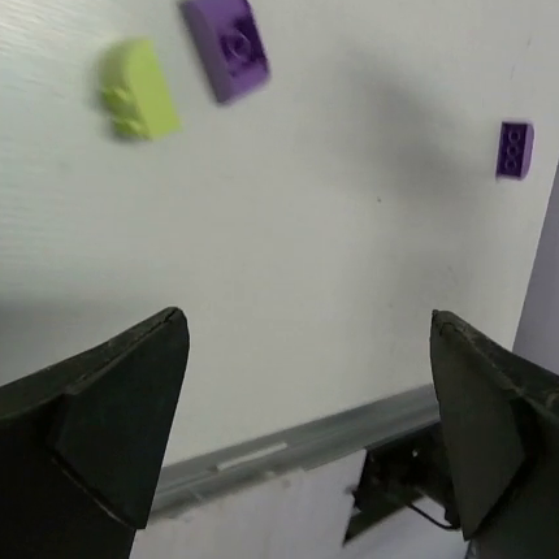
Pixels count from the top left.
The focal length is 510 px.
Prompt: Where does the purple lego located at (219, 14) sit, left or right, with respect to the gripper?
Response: Left.

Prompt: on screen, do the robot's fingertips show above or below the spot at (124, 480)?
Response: Above.

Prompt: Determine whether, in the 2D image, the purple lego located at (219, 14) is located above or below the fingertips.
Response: Above.

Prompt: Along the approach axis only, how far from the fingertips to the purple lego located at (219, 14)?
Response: 21 cm.

